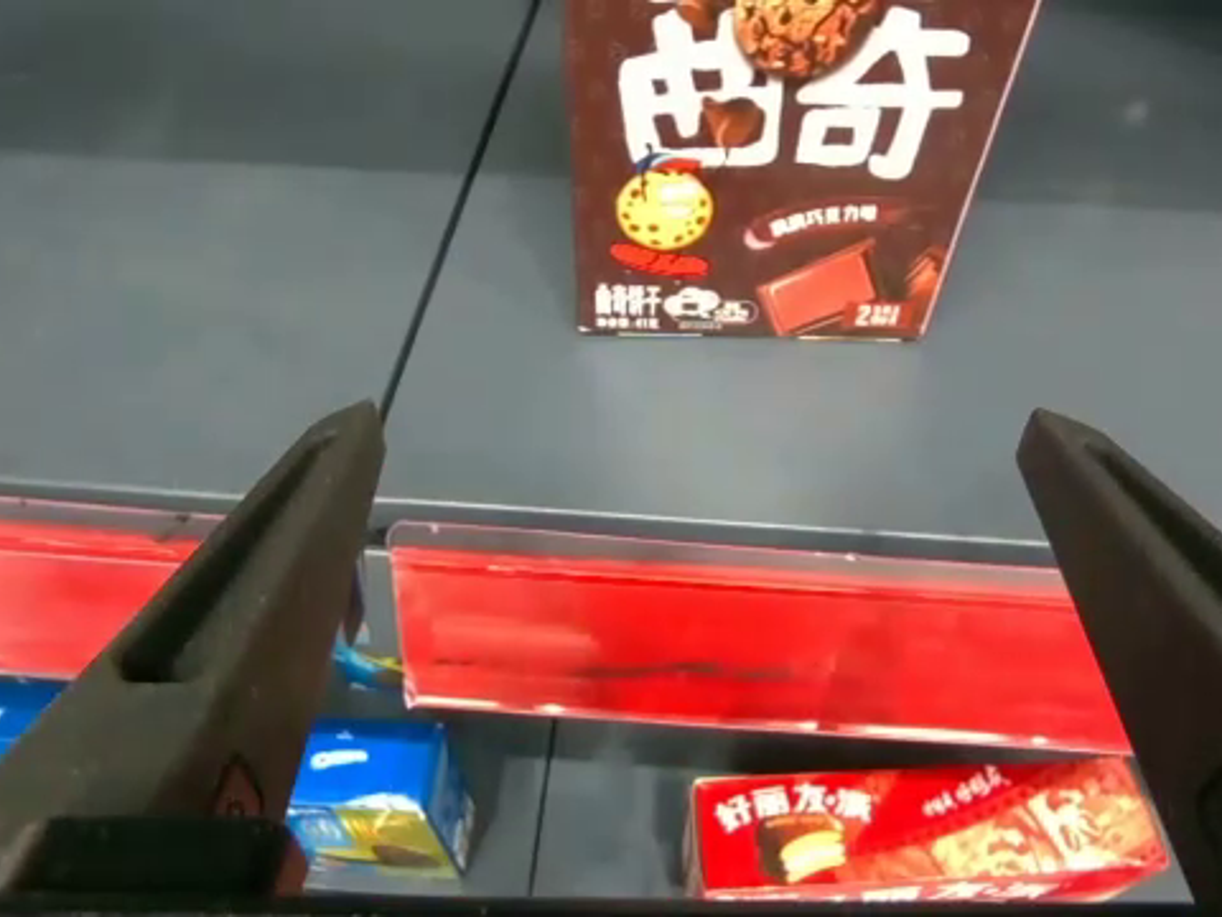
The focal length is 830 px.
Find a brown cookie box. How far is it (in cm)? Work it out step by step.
Position in the image: (770, 166)
Endpoints: (574, 170), (981, 170)
Size in the image = 981 - 574 = 407 px
True size ≈ 9.1 cm
Depth = focal length * true size / size in the image = 830 * 9.1 / 407 = 18.6 cm
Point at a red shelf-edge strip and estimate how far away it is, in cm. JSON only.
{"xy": [729, 648], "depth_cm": 19.1}
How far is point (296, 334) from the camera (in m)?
0.223
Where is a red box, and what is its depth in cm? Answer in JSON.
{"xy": [933, 829], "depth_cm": 45.6}
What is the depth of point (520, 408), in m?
0.208
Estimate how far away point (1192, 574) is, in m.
0.090
